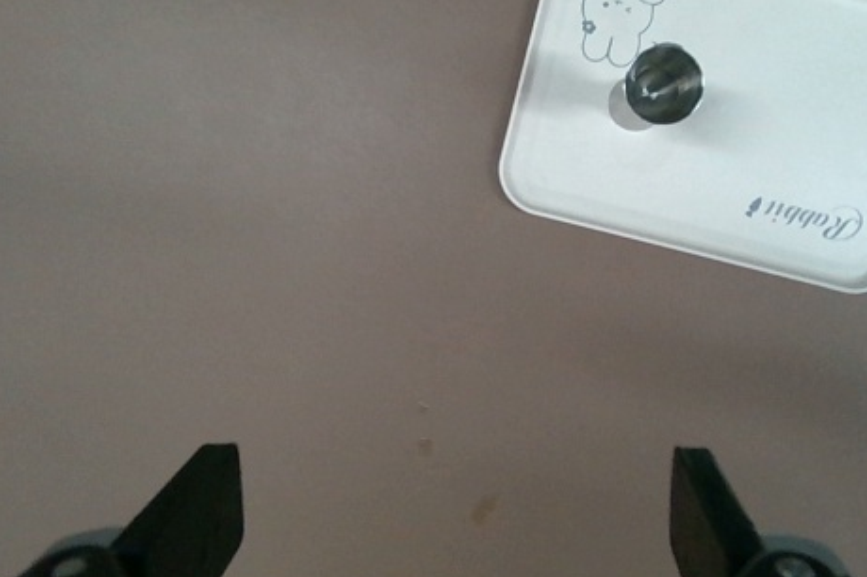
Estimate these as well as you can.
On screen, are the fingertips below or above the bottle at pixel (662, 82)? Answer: In the image, the fingertips are below the bottle at pixel (662, 82).
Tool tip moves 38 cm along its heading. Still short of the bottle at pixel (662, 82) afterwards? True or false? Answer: False.
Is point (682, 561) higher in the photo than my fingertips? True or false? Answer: False.
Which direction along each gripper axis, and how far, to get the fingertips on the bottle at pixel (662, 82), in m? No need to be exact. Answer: Using the gripper's own axes, the move from the fingertips to the bottle at pixel (662, 82) is 0.10 m to the right, 0.12 m up and 0.28 m forward.
